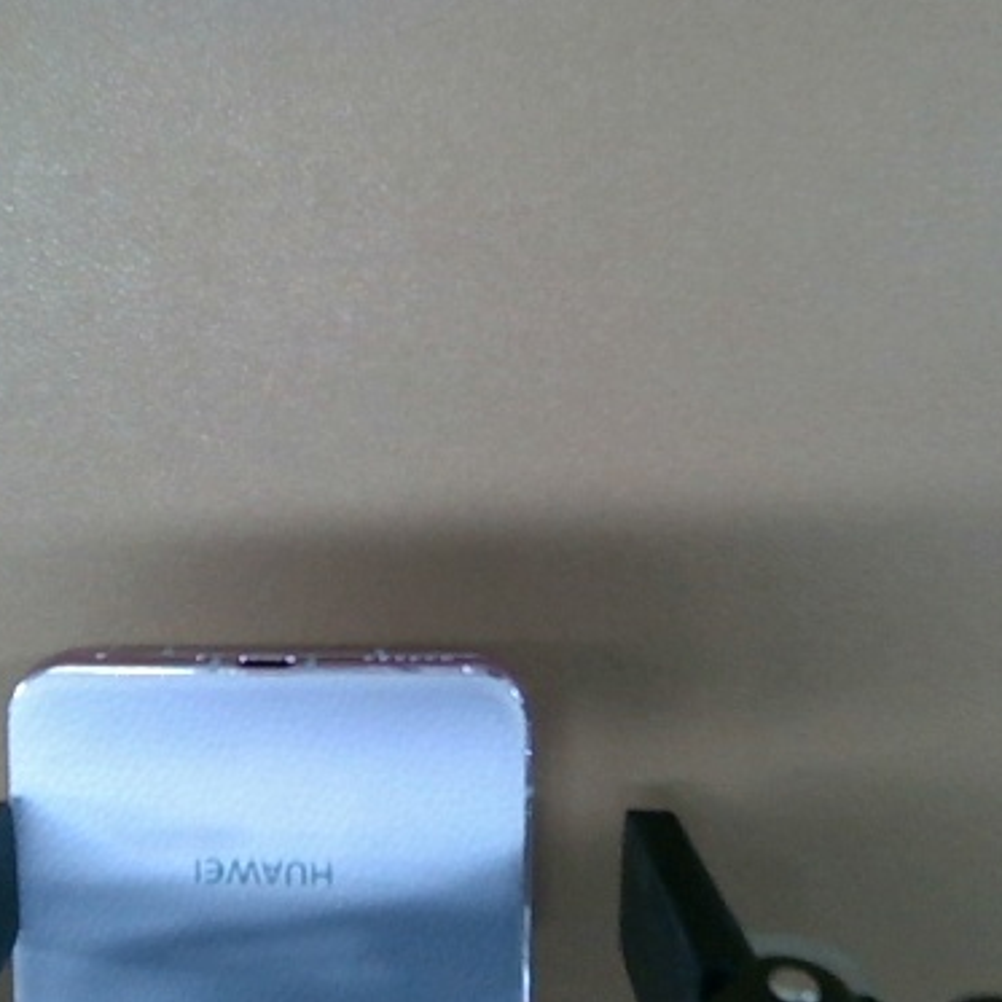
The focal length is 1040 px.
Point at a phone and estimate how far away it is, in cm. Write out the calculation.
Location: (272, 842)
Edge pixels: (20, 873), (527, 873)
Apparent size = 527 − 20 = 507 px
Actual size ≈ 7.2 cm
Distance = focal length × actual size / apparent size = 1040 × 7.2 / 507 = 14.8 cm
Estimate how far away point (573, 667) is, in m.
0.165
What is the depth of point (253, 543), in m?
0.164
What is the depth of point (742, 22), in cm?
16.2
